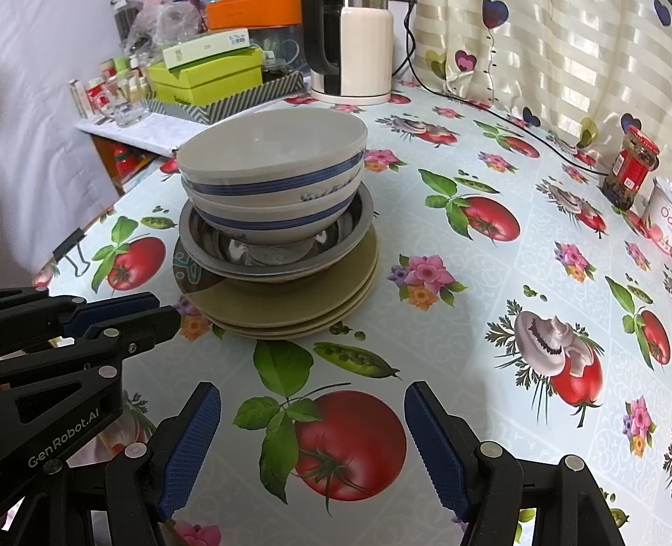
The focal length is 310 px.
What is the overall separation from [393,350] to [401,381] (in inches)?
0.89

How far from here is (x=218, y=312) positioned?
0.177 meters

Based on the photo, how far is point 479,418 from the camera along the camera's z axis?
168 millimetres

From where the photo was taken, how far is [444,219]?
28.3 centimetres

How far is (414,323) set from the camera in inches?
8.36

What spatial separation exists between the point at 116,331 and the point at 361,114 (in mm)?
454

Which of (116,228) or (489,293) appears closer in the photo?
(489,293)

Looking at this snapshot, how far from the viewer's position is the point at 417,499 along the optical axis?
0.138 meters

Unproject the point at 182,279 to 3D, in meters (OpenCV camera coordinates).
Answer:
(-0.103, 0.003, 0.192)

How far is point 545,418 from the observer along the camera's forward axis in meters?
0.163

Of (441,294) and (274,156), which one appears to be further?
(441,294)

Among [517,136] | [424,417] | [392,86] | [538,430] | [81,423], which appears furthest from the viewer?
[392,86]

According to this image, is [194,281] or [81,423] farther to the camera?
[194,281]

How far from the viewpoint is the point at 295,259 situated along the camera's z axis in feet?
0.618

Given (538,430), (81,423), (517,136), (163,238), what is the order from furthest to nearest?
(517,136) → (163,238) → (538,430) → (81,423)

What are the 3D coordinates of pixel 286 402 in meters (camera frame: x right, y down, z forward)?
(-0.030, 0.079, 0.177)

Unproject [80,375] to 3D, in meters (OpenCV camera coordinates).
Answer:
(-0.083, 0.031, 0.072)

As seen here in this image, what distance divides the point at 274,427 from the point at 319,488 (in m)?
0.046

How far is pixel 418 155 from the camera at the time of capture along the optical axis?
361 millimetres

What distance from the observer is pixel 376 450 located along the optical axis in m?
0.158

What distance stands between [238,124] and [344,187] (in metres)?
0.098

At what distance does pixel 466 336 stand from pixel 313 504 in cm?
14.9

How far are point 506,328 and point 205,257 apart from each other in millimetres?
214
